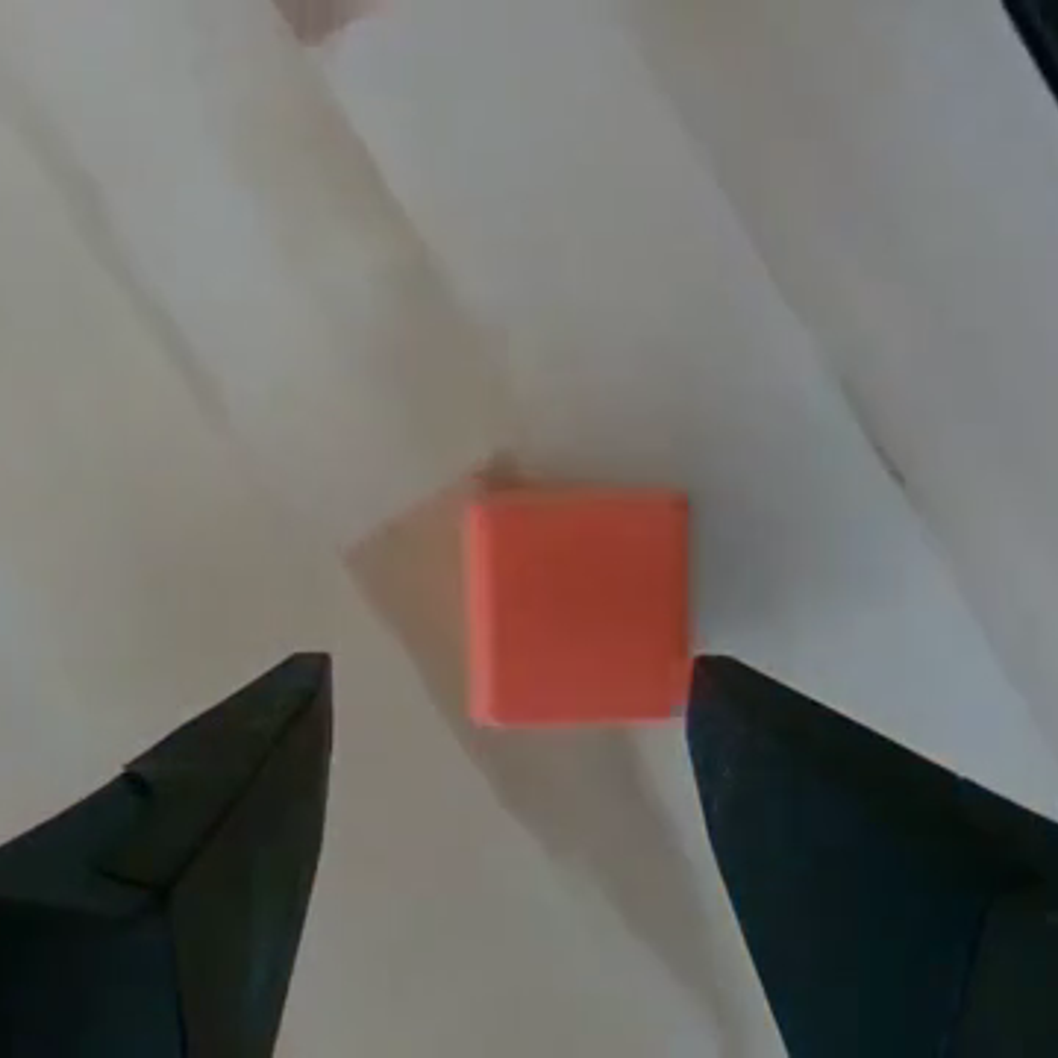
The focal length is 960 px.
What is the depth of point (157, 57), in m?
0.15
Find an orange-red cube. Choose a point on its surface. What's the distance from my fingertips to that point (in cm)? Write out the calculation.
Where the fingertips would meet: at (529, 704), depth ≈ 11.0 cm
Orange-red cube: at (574, 548), depth ≈ 13.3 cm
Forward = object depth − fingertip depth = 13.3 − 11.0 = 2.3 cm
Right of the fingertips ≈ 0.8 cm
Down from the fingertips ≈ -1.8 cm
Total distance = √(forward² + right² + down²) = √(2.3² + 0.8² + (-1.8)²) = 3.0 cm
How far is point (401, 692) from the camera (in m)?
0.16
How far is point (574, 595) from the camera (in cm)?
13.3
